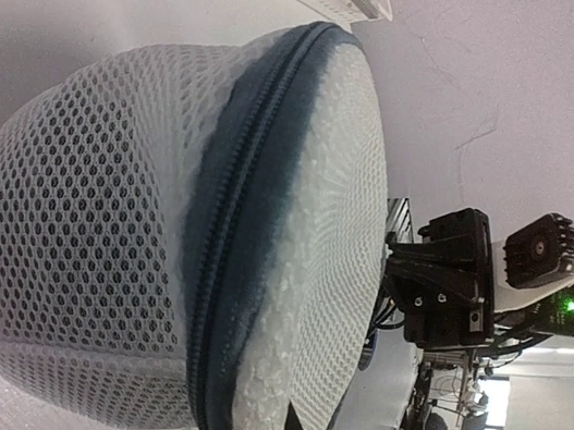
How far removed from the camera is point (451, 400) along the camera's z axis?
2.740 meters

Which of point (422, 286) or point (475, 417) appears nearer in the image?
point (422, 286)

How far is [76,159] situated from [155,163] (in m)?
0.022

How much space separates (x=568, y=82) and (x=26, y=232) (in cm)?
70.3

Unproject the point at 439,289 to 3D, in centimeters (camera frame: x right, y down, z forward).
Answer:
(10.0, 4.8, 22.6)

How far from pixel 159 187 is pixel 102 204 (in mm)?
16

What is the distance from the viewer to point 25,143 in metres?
0.077

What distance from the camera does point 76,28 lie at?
17.8 cm

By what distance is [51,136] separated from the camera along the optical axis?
0.248 ft

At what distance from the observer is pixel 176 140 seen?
6.6cm

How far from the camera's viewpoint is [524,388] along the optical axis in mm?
3902

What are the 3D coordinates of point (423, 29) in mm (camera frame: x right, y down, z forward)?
(236, -312, 553)

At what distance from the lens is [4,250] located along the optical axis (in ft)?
0.251

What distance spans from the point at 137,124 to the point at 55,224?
0.099 feet

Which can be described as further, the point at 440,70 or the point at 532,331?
the point at 440,70

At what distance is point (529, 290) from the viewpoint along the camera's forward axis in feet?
0.670

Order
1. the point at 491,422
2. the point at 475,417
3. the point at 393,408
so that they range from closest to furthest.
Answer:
the point at 393,408
the point at 475,417
the point at 491,422

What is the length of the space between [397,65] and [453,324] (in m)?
0.498

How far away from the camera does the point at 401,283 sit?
0.250 m

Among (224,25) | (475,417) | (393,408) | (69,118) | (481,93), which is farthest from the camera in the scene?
(475,417)

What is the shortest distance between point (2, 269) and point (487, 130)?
0.683m

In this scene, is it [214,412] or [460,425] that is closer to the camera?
[214,412]

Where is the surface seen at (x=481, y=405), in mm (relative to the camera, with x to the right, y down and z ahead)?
(1625, 1548, 2501)
